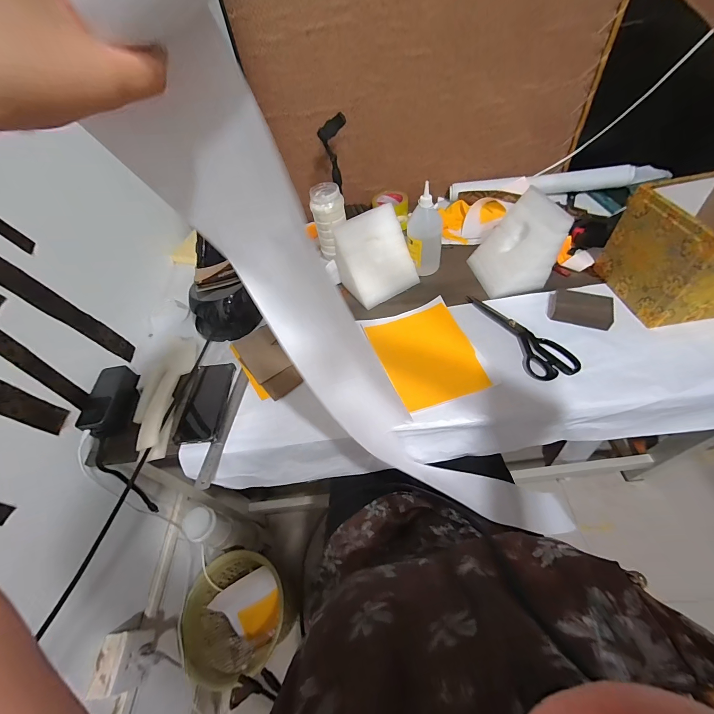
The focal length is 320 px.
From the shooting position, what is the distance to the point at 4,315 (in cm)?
48.6

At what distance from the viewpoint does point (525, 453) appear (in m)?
1.197

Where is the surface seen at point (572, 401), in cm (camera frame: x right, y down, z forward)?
(36.1, 7.4, 53.0)

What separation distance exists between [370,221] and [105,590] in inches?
35.87

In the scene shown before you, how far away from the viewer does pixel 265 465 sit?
571 millimetres

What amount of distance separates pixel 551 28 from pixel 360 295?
2.327 ft

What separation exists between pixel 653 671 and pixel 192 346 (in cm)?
76.8

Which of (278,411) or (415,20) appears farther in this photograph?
(415,20)

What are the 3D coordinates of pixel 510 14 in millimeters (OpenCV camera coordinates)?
(323, -721, 665)

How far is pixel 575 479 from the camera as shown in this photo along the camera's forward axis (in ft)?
3.506

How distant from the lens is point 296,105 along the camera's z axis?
2.583ft

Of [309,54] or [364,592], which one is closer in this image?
[364,592]

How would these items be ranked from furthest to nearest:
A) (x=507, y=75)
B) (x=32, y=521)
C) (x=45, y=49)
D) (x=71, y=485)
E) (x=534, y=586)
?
(x=507, y=75), (x=71, y=485), (x=32, y=521), (x=534, y=586), (x=45, y=49)

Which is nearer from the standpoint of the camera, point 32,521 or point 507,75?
point 32,521

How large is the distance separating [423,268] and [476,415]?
1.212ft

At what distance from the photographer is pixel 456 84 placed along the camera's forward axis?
2.495ft

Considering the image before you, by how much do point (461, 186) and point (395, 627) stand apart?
3.279 ft

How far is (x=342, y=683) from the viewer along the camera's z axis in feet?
0.630

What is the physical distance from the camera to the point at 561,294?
2.052 feet

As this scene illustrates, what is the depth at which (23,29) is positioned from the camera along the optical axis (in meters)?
0.119

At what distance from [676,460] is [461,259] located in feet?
3.360

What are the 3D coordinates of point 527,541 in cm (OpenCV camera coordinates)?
(14.7, 16.0, 27.3)

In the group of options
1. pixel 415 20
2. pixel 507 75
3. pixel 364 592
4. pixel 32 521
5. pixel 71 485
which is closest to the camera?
pixel 364 592
